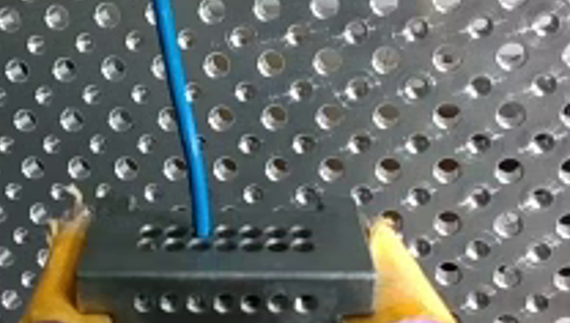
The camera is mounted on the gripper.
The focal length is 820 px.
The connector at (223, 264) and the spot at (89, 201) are 9 in apart.
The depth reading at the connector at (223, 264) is 4 in.
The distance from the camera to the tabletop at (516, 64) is 11 in.
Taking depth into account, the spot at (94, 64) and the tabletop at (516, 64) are 6 in apart.
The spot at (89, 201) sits 13 in from the camera.
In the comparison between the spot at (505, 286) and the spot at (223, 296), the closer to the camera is the spot at (223, 296).
